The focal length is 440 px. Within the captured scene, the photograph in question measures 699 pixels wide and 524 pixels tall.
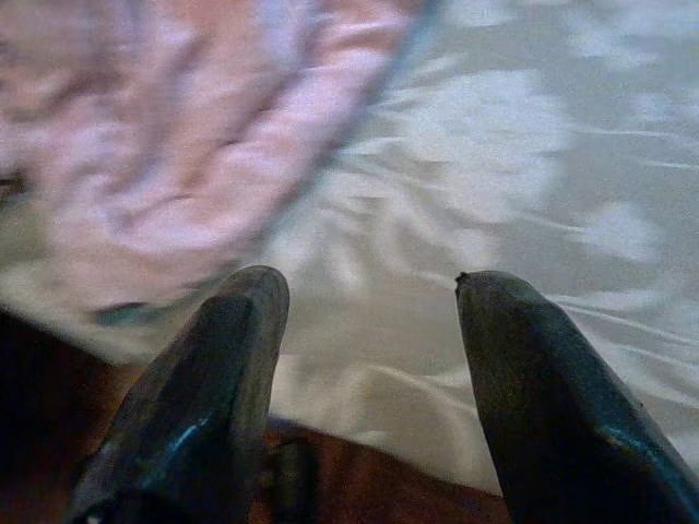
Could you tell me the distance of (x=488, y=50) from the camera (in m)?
0.247

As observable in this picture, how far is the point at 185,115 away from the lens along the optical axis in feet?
0.697

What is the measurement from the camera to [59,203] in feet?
0.700

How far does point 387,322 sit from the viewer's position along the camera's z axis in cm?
23.4

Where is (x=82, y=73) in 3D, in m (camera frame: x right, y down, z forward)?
(-0.128, -0.090, 0.207)

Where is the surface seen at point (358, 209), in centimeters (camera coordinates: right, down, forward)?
(0.7, -2.7, 23.3)

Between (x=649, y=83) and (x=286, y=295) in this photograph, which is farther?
(x=649, y=83)

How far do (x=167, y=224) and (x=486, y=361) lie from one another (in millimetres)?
178

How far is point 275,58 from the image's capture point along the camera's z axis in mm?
217

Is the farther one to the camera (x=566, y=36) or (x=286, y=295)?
(x=566, y=36)

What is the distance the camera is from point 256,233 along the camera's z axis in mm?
231

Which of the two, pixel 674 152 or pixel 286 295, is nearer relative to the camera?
pixel 286 295

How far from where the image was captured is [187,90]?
0.211 m

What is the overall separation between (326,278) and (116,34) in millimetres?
157

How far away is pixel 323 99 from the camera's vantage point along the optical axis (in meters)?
0.231

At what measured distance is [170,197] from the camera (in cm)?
21.3

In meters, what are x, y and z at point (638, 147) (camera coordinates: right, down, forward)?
(0.165, -0.063, 0.240)

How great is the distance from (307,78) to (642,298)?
213mm

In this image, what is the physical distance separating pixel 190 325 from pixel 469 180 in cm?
19.6

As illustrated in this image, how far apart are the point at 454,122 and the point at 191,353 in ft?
0.703

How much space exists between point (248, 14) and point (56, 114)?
4.16 inches
